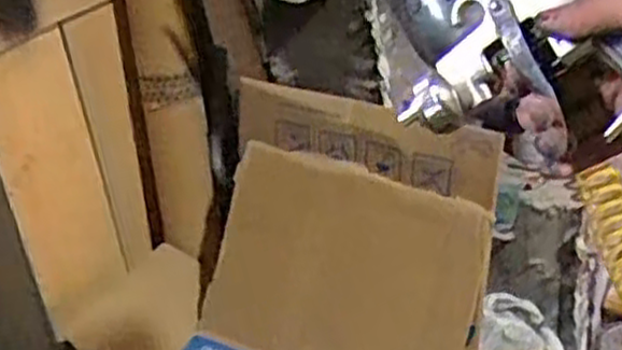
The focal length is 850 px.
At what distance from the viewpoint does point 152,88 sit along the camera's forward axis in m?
1.17

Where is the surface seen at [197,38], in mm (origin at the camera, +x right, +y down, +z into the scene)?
(-160, -194, 1209)

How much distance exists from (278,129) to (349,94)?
0.408 feet

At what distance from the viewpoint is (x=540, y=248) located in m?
1.34

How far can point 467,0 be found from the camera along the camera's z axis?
45.0cm

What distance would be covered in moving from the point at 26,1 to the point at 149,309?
448 mm

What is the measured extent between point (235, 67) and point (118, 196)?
0.898 ft

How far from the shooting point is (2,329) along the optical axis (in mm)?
1358

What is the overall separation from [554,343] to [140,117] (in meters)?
0.64

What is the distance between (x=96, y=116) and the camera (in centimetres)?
127.8

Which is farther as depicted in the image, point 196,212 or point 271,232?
point 196,212

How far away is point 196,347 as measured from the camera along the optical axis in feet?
3.69

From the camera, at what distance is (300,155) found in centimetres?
108.8

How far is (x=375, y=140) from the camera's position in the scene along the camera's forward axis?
1.03 meters

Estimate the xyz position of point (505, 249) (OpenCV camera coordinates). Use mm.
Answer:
(310, 119, 1334)

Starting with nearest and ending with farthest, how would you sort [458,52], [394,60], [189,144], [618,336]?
[458,52]
[394,60]
[189,144]
[618,336]

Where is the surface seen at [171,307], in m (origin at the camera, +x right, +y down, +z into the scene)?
(-0.197, 0.187, 1.233)

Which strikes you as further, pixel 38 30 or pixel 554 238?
pixel 554 238

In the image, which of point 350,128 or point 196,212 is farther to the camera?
point 196,212

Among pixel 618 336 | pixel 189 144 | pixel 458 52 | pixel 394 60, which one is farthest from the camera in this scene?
pixel 618 336

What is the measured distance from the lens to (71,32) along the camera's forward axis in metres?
1.15

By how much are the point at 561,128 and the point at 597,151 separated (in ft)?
0.08

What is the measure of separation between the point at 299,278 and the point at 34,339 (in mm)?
513
